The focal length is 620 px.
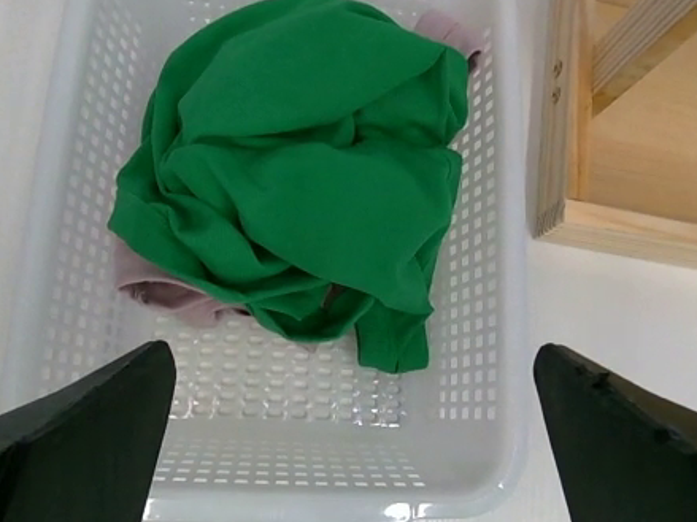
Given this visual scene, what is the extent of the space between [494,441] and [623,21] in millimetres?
293

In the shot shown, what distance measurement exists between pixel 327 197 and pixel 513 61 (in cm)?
14.8

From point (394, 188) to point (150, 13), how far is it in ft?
0.694

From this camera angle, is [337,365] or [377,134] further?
[337,365]

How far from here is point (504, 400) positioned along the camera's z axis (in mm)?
328

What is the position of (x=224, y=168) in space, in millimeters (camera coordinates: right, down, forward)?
(-65, -48, 328)

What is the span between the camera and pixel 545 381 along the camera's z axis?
142 mm

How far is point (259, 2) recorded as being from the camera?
0.385 metres

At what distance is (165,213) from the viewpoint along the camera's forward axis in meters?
0.325

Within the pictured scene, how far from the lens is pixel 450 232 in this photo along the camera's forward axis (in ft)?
1.340

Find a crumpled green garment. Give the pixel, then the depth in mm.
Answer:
(294, 161), 337 mm

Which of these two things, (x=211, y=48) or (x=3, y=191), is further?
(x=3, y=191)

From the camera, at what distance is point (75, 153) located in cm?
34.4

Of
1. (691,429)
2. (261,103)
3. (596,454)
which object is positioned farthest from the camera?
(261,103)

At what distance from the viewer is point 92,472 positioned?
103 mm

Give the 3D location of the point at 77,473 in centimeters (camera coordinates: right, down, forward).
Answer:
(-4.3, 3.4, 9.7)

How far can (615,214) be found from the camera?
41.9 cm

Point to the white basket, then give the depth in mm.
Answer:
(492, 129), 375 mm

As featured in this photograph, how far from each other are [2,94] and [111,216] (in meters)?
0.175
